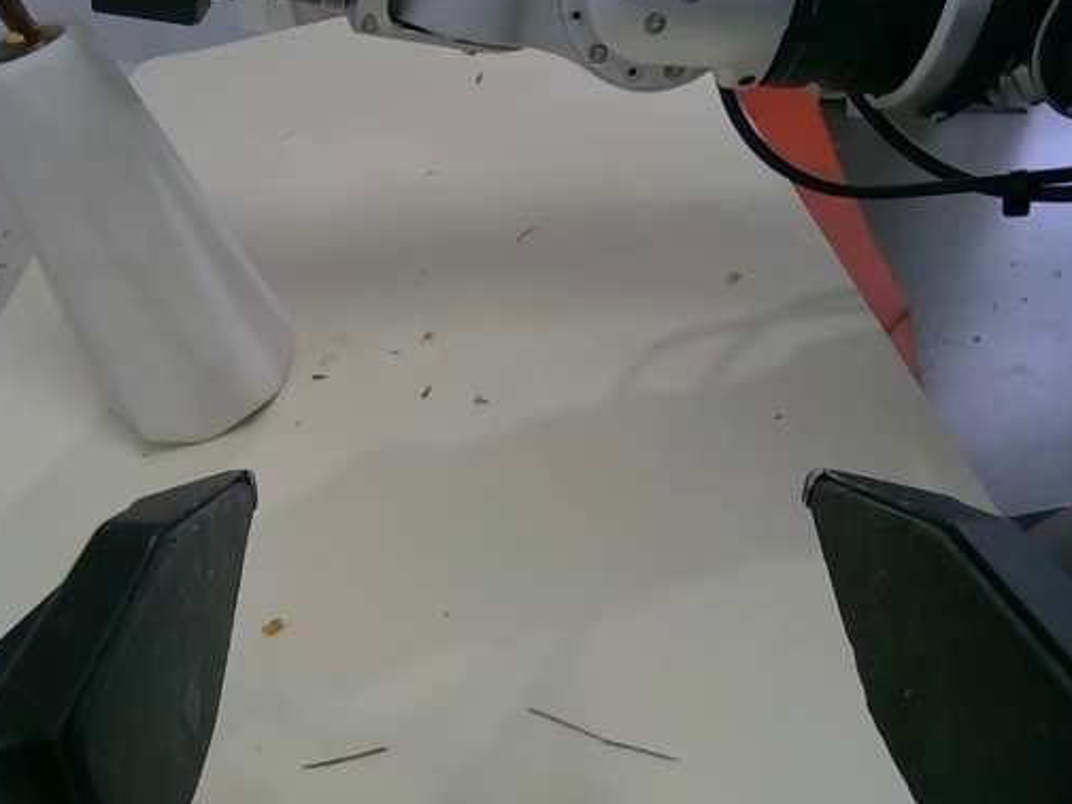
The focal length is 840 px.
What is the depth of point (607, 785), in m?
0.21
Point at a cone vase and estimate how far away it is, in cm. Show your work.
Pixel: (118, 239)
Edge pixels: (38, 47), (229, 429)
Span in pixels = sqrt((229 - 38)^2 + (429 - 47)^2) = 427 px
Actual span: about 14.3 cm
Depth = focal length * actual span / span in pixels = 840 * 14.3 / 427 = 28.1 cm
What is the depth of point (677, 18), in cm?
24.1
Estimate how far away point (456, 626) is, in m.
0.25
